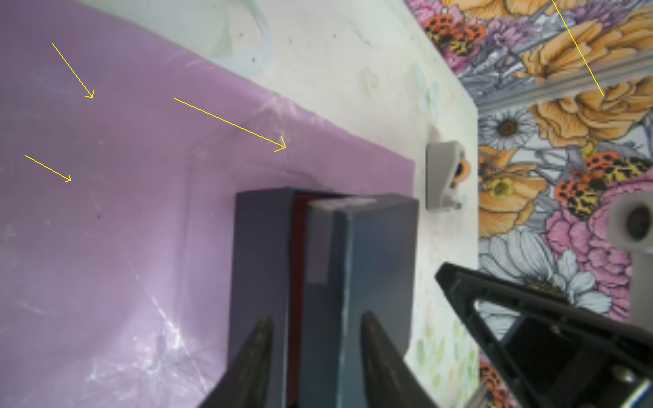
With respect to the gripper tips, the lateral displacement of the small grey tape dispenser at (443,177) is 22.3 centimeters to the right.
